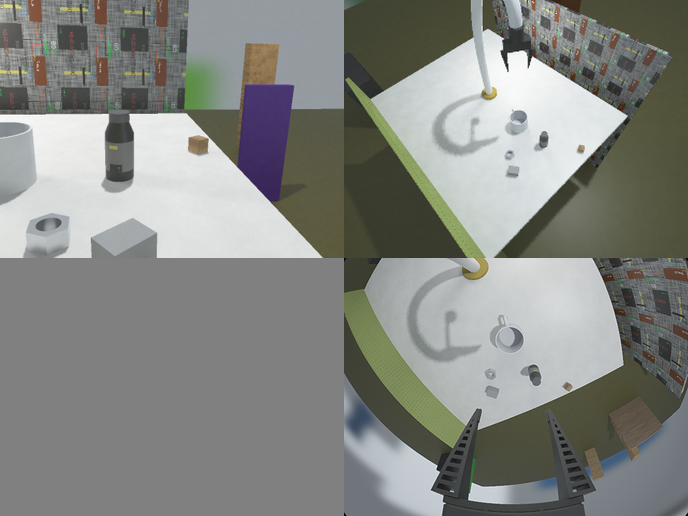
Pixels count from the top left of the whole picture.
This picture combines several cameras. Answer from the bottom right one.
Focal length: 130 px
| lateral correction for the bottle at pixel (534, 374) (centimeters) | 7.2 to the right |
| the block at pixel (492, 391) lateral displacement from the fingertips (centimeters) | 9.3 to the left |
